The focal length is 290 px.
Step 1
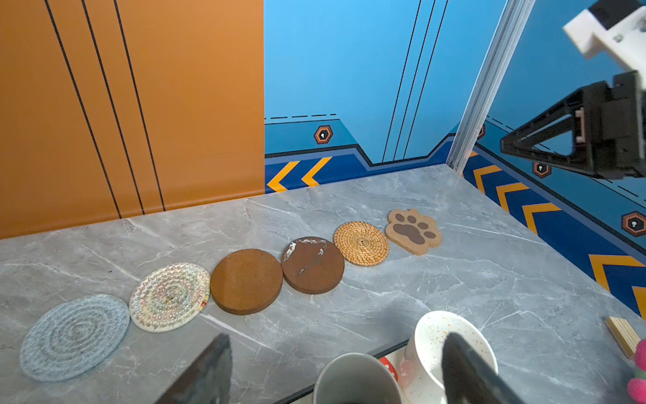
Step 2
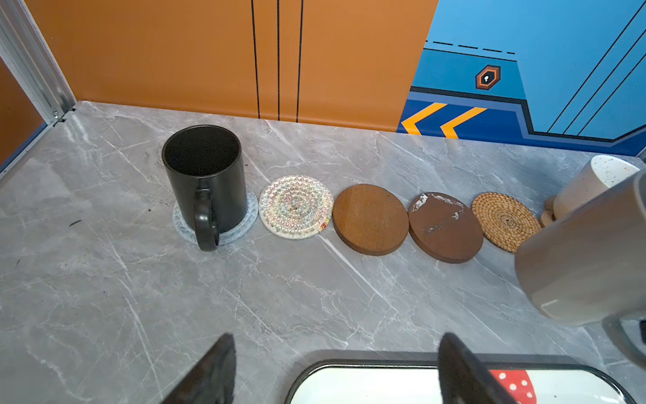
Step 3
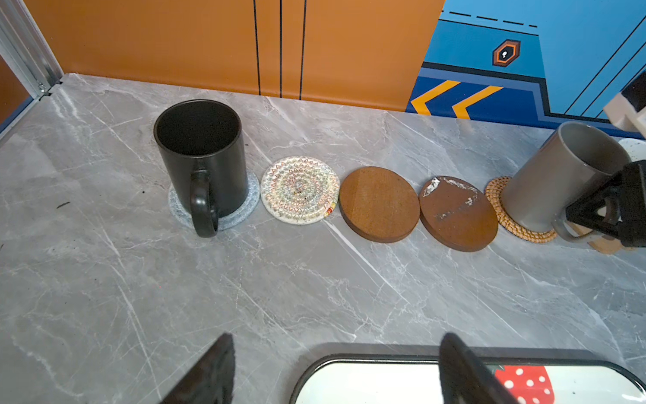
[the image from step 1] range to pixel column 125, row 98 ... 469 mm
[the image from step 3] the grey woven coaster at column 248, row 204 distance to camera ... 363 mm
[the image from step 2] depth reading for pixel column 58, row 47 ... 472 mm
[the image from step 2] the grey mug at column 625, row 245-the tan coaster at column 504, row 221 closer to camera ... the grey mug
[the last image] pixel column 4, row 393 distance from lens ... 249 mm
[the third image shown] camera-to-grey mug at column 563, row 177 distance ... 310 mm
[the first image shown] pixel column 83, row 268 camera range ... 466 mm
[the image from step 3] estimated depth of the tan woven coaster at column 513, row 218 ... 383 mm
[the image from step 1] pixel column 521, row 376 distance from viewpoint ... 406 mm
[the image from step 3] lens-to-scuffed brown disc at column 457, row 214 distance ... 380 mm
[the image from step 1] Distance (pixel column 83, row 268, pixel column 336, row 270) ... 384 mm
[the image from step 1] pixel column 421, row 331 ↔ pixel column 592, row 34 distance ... 320 mm
